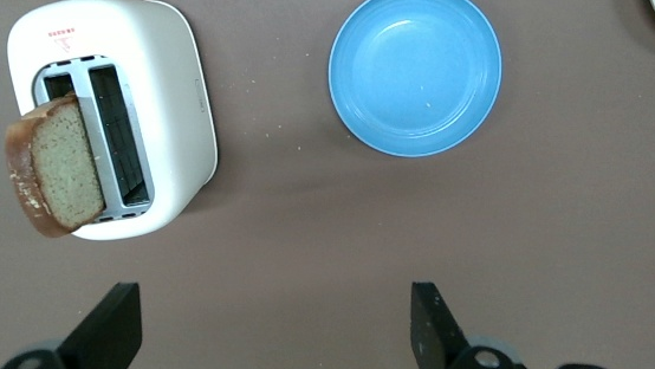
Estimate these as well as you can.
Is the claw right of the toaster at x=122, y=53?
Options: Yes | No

Yes

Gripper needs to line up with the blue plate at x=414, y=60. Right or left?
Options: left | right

right

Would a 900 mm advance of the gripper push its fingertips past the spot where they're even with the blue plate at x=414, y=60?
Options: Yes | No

Yes

